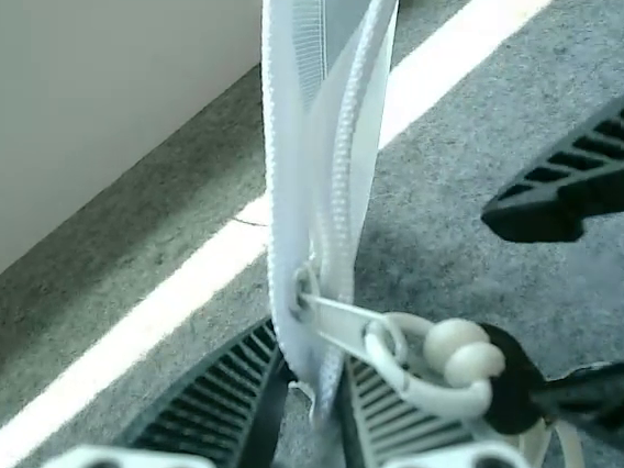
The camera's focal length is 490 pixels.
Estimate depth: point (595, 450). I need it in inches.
8.1 in.
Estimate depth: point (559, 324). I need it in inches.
9.6 in.
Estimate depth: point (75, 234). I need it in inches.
17.5 in.
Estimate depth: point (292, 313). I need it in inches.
4.1 in.
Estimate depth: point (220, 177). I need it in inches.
16.6 in.
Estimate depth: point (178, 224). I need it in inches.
15.8 in.
